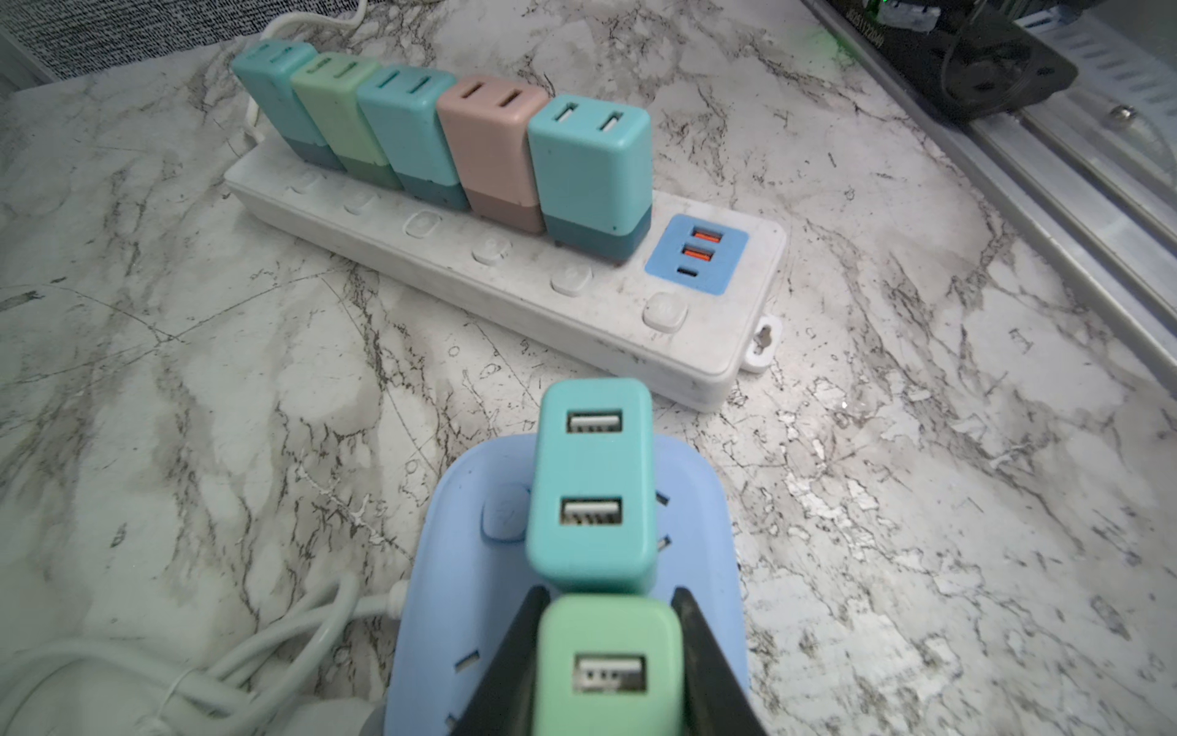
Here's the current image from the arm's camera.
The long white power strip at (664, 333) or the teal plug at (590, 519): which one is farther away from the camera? The long white power strip is deeper.
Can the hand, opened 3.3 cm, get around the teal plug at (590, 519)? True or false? true
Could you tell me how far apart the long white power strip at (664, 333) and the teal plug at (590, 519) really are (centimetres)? Estimated: 8 cm.
